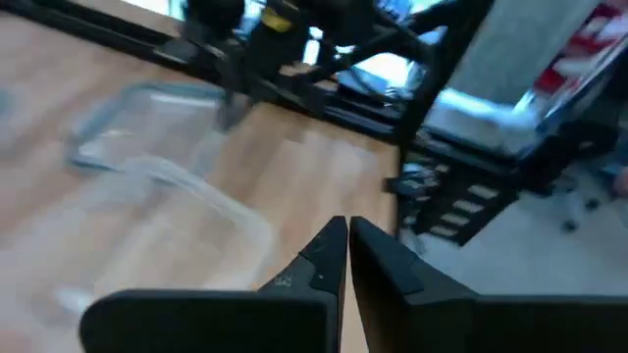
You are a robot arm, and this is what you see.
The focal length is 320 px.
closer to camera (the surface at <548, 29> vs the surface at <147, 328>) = The surface at <147, 328>
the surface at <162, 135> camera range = 0.49 m
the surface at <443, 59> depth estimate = 0.41 m
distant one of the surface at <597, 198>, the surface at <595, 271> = The surface at <597, 198>
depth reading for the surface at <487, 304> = 0.03 m
